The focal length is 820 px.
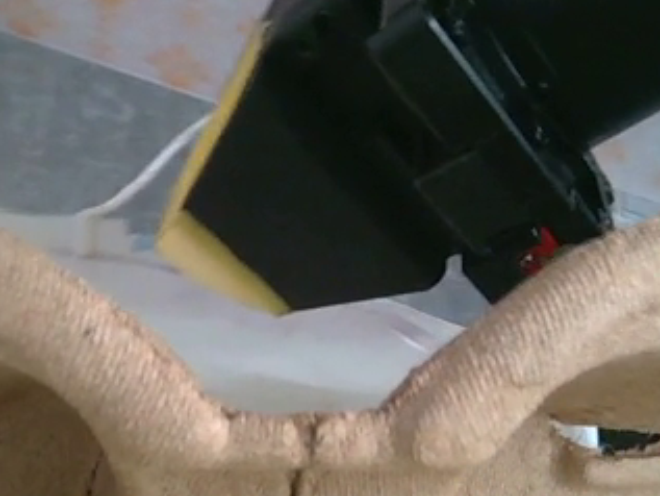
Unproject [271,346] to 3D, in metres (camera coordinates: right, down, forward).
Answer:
(-0.035, 0.059, 0.486)

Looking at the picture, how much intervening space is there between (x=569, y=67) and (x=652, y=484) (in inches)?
2.82

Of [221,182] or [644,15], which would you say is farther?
[221,182]

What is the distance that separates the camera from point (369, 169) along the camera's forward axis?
0.536ft

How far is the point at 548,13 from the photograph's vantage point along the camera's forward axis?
0.461ft

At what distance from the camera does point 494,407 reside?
65mm

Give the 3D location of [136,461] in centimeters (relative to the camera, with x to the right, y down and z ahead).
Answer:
(-1.6, 1.8, 6.7)

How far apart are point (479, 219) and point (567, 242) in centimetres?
1.7

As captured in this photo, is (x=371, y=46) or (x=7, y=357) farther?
(x=371, y=46)

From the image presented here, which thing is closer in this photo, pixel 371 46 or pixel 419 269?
pixel 371 46

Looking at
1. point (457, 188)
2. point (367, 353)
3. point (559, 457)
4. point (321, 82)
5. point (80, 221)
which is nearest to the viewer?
point (559, 457)

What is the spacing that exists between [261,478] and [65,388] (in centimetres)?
1.8

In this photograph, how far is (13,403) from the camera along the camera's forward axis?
0.300 feet

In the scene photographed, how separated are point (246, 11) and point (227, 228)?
534 millimetres

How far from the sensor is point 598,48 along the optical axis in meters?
0.143

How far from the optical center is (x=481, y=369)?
65 millimetres

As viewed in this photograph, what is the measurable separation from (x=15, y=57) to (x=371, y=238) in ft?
1.852

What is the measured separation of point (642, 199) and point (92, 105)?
1.545 feet

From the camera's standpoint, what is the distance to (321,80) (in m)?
0.153

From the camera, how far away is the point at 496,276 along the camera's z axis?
0.478ft

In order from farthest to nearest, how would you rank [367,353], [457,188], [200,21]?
[200,21], [367,353], [457,188]

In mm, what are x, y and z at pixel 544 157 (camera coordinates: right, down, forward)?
(33, -14, 131)

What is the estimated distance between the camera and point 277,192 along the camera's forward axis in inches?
6.44
